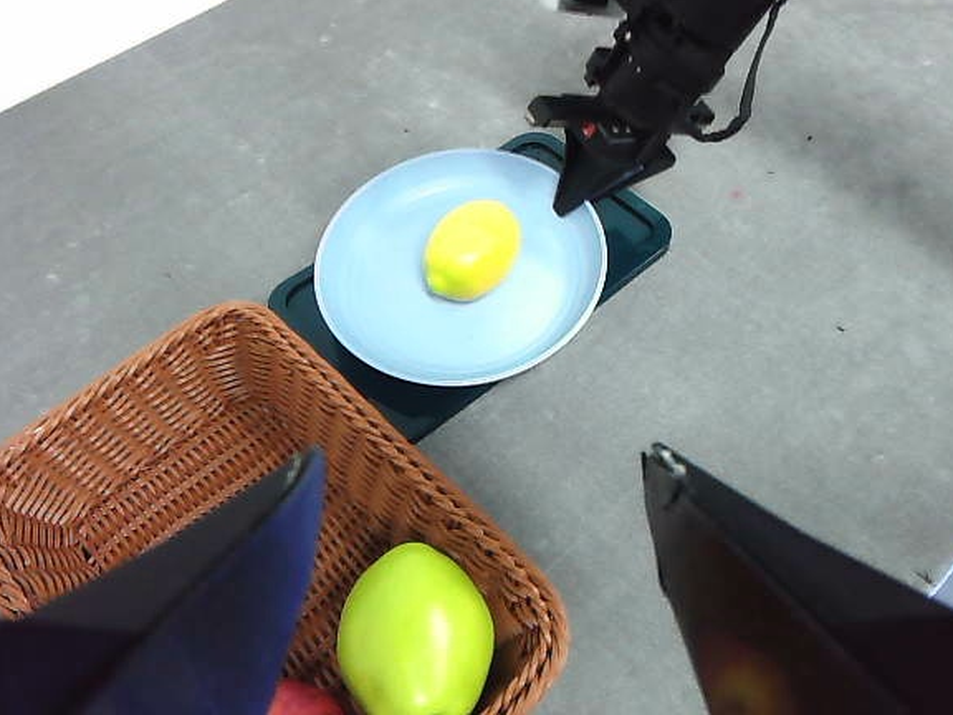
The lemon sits 0.366 m from the gripper's fingertips.
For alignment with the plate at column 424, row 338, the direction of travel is left.
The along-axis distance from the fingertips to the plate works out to 0.359 m.
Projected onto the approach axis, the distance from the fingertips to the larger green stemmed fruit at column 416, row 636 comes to 0.141 m.
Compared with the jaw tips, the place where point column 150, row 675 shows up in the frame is lower.
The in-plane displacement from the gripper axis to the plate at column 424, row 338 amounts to 0.042 m left and 0.120 m down.
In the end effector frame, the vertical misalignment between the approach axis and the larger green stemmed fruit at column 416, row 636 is 0.170 m down.
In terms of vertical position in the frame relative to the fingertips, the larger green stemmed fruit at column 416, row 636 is further down.
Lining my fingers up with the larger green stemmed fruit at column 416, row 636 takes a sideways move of 0.030 m left.
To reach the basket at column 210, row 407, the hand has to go left.
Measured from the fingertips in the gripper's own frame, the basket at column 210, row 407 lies 0.175 m left, 0.150 m down and 0.315 m forward.
